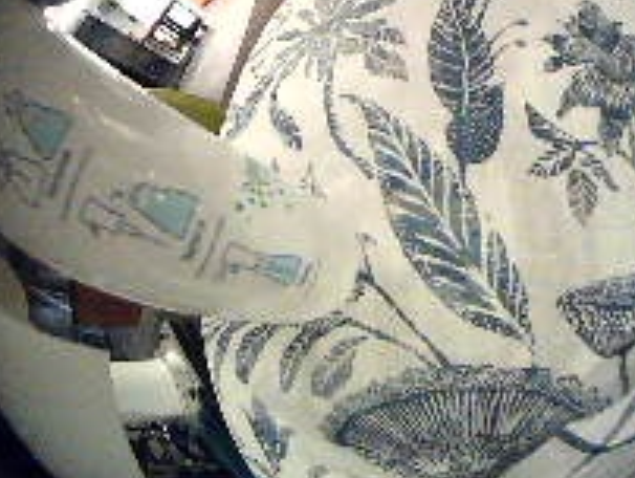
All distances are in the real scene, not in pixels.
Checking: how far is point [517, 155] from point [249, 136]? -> 15.8 cm
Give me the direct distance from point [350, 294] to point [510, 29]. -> 14.3 cm
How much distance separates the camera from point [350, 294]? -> 10.3 cm
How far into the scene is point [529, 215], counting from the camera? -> 6.2 cm
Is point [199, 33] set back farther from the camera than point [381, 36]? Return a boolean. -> true
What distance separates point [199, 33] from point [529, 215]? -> 457.7 cm
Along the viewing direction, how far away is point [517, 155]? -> 6.3 cm
